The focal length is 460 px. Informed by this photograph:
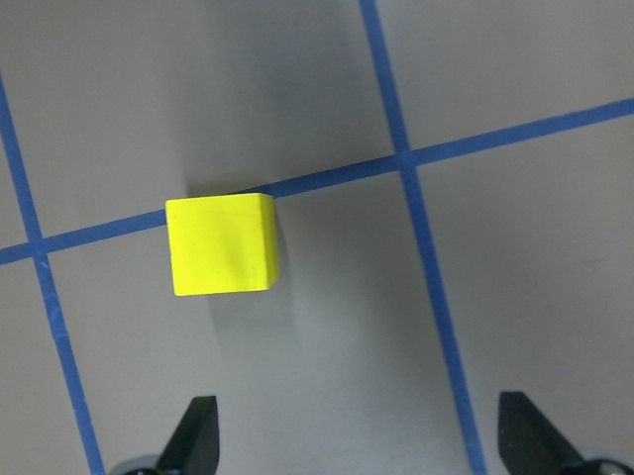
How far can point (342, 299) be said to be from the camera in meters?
0.282

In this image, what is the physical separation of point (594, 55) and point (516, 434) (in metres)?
0.240

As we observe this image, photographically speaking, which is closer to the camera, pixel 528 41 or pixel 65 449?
pixel 528 41

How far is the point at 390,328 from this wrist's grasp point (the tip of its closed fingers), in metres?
0.125

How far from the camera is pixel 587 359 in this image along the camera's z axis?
277 mm

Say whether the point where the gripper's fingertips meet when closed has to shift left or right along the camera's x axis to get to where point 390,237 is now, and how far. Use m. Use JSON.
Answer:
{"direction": "right", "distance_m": 0.031}

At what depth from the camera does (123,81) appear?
0.281 metres

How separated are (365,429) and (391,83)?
0.697 feet

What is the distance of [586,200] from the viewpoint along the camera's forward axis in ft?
0.897

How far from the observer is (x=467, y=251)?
0.911 feet

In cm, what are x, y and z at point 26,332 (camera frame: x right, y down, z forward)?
(-18.6, 5.9, 29.0)

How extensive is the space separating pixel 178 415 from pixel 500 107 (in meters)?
0.273

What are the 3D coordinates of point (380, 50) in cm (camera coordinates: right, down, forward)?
(3.7, -11.3, 27.5)

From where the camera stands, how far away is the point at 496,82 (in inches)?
10.74

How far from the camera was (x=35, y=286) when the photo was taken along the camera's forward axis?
289 millimetres

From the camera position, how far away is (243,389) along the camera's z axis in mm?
286

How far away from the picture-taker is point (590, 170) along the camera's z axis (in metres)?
0.273

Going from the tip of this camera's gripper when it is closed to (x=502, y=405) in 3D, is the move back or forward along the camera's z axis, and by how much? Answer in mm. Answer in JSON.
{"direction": "back", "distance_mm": 19}

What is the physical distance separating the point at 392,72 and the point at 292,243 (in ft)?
0.391

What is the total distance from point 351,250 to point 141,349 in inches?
5.72

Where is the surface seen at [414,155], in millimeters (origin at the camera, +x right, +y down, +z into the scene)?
(57, -50, 276)

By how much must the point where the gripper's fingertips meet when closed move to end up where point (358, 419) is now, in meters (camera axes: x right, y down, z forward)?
(0.011, 0.054, 0.124)

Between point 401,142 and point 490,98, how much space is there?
0.192 feet
